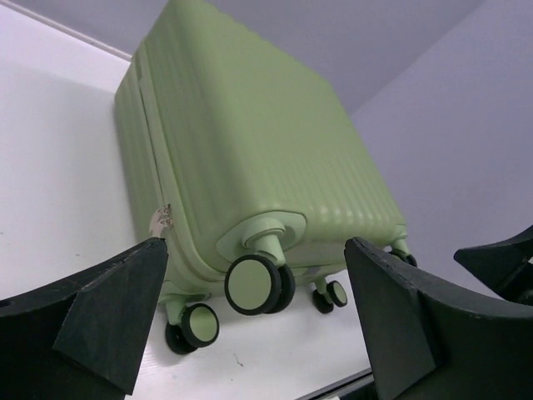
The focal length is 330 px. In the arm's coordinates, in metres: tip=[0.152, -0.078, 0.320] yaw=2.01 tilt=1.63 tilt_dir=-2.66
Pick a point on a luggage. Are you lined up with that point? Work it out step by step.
Luggage: pixel (252, 172)
Where the gripper would land, going straight down: (62, 387)
Gap right in the picture: about 0.062 m
Gap up in the picture: about 0.171 m
Picture right, in the arm's axes = (cos(yaw), sin(yaw)) = (cos(2.01), sin(2.01)) = (-0.425, 0.905)
Picture up, in the arm's axes = (-sin(yaw), cos(yaw)) = (-0.905, -0.425)
Move = gap right * picture right + gap up * picture up = 0.062 * (-0.425, 0.905) + 0.171 * (-0.905, -0.425) = (-0.181, -0.017) m
New position = tip + move = (0.152, -0.078) + (-0.181, -0.017) = (-0.029, -0.095) m
Length of the move = sqrt((-0.181)^2 + (-0.017)^2) = 0.182 m
Lined up (within 0.02 m)? 0.182 >= 0.02, so no
